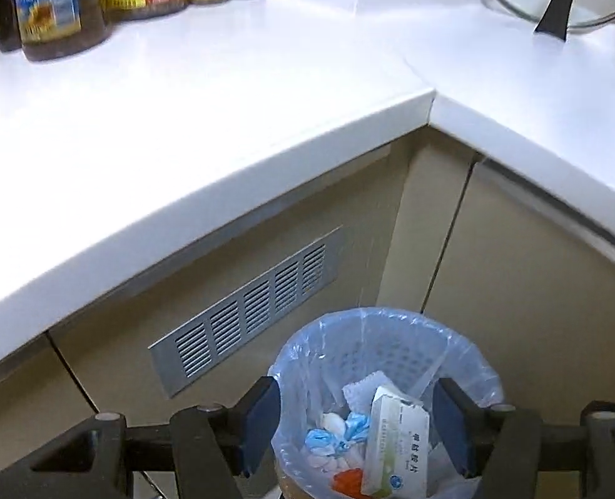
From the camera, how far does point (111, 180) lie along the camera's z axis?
28.2 cm

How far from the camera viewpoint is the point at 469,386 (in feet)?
1.563

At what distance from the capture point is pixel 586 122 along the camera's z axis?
41.0 centimetres

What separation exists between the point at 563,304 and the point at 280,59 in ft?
1.247

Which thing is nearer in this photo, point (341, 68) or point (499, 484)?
point (499, 484)

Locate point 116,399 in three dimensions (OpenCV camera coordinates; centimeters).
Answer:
(-16.2, 12.1, 35.0)

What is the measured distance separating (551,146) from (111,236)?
0.345 meters

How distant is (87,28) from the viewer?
44.8 cm

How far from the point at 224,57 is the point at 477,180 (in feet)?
0.937

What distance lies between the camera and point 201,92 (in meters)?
0.376

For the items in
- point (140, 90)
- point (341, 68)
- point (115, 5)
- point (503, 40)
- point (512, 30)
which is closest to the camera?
point (140, 90)

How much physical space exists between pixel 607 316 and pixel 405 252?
0.867 ft

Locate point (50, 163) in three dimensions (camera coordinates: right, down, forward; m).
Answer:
(-0.186, -0.063, 0.296)

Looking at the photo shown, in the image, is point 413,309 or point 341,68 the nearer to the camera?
point 341,68

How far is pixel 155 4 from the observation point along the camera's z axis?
1.751 ft

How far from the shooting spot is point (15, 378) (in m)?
0.255

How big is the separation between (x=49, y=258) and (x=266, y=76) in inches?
10.21

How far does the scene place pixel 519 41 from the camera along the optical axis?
1.966 feet

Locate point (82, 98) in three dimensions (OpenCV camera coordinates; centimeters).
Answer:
(-20.6, -13.7, 37.2)

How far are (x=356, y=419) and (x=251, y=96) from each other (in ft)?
1.263

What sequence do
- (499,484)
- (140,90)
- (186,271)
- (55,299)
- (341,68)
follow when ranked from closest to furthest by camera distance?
(499,484), (55,299), (186,271), (140,90), (341,68)

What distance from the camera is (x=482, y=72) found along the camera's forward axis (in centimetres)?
46.6

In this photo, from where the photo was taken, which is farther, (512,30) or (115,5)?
(512,30)
